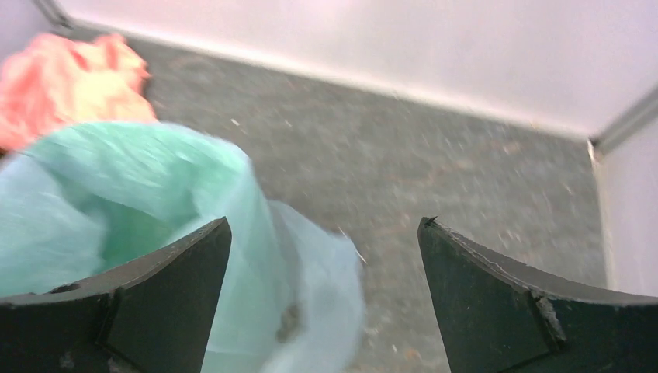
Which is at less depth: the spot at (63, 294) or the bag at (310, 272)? The spot at (63, 294).
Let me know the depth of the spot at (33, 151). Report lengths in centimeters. ~27.8 cm.
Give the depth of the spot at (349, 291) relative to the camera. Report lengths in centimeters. ~47.5 cm.
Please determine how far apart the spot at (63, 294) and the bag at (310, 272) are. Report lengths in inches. ~17.1 in.
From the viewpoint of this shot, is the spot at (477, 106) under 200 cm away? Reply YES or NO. YES.
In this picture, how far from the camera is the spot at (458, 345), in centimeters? ~10.6 cm.
